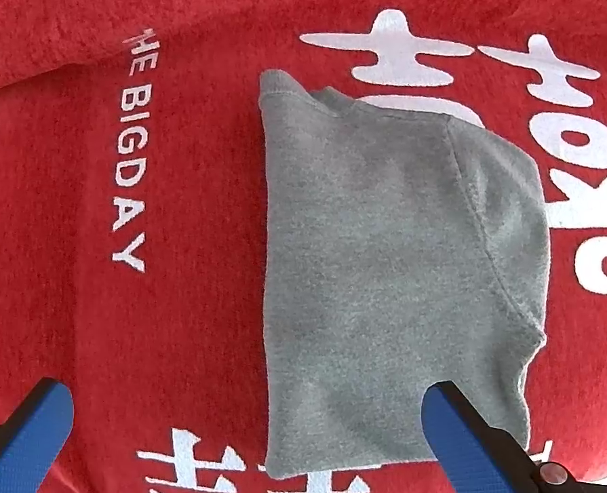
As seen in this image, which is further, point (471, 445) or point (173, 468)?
point (173, 468)

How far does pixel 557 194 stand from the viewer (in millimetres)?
352

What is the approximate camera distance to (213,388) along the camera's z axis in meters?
0.305

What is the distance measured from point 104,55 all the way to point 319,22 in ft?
0.745

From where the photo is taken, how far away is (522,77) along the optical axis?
39.1 cm

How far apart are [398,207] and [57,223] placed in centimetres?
30.6

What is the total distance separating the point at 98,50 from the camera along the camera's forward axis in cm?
34.7

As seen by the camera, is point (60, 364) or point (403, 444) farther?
point (60, 364)

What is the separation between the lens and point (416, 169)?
306 millimetres

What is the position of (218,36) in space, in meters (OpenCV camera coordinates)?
(-0.082, -0.218, 0.388)

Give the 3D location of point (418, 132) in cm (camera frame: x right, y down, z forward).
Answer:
(9.4, -9.1, 32.1)

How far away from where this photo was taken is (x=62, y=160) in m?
0.364

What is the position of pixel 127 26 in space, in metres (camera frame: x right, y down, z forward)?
(-0.155, -0.207, 0.324)

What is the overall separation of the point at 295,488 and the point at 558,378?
251mm

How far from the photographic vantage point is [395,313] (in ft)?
0.890

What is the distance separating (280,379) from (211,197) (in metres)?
0.163

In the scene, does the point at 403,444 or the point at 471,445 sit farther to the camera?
the point at 403,444

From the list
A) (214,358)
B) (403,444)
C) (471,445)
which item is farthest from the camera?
(214,358)

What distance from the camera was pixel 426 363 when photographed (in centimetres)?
27.1

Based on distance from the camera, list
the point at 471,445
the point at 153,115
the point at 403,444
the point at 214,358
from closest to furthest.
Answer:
the point at 471,445 → the point at 403,444 → the point at 214,358 → the point at 153,115

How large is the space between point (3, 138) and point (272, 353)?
36.2cm

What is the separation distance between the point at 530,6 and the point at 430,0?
0.378 ft

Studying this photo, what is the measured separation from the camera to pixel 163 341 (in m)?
0.315
